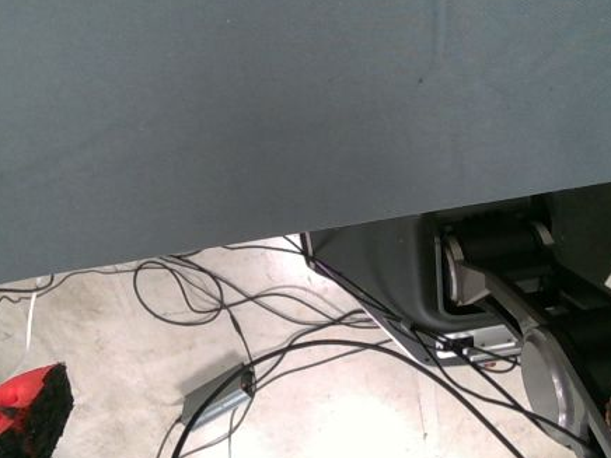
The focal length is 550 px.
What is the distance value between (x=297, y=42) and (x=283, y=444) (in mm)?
1576

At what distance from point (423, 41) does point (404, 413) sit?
1528 mm

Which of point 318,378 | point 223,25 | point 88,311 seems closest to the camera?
point 223,25

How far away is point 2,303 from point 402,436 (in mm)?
1189

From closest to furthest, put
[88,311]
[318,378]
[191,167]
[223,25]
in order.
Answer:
[223,25]
[191,167]
[88,311]
[318,378]

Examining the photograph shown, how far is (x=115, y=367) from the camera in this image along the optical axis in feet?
4.70

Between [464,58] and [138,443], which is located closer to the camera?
[464,58]

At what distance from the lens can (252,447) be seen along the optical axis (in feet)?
5.35

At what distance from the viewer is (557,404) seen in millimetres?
556

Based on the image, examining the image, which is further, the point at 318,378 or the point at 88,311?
the point at 318,378

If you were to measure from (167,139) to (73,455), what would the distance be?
1.62 meters

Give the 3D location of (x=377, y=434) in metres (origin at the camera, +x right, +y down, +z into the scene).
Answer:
(0.221, 0.630, 1.643)

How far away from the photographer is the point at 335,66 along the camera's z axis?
0.811 feet

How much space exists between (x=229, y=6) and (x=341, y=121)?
0.228 feet

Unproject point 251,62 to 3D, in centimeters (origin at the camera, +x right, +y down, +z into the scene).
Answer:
(-2.4, -7.3, 24.4)

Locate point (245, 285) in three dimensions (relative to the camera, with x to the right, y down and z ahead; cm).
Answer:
(-14.6, 13.9, 134.0)

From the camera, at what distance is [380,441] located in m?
1.66

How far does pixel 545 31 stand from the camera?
0.25 m

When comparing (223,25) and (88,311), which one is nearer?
(223,25)

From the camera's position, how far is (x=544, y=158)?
0.27m

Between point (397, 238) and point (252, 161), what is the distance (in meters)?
0.72

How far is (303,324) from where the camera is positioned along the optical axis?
55.53 inches

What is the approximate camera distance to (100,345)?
1.39 m
